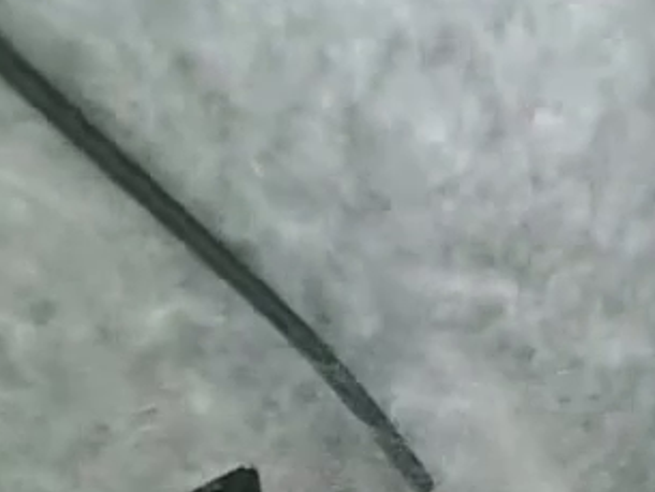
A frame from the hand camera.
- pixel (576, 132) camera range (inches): 5.6
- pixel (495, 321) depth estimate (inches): 6.0
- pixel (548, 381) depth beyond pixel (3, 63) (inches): 1.1
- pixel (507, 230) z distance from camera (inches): 5.8
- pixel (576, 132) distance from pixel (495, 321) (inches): 1.2
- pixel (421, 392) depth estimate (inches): 6.1
